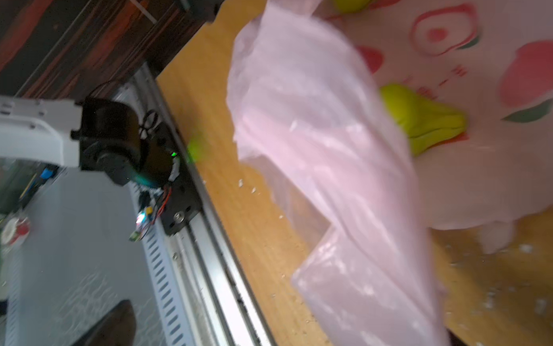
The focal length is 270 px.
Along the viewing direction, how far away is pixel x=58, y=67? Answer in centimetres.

51.8 centimetres.

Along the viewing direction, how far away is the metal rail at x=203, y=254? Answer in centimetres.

36.2 centimetres.

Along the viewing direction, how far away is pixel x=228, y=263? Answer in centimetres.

34.0 centimetres.

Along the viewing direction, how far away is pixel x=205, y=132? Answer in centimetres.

43.4 centimetres.

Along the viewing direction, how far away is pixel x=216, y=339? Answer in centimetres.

31.5 centimetres.

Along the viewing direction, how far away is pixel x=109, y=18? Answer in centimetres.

50.9 centimetres.

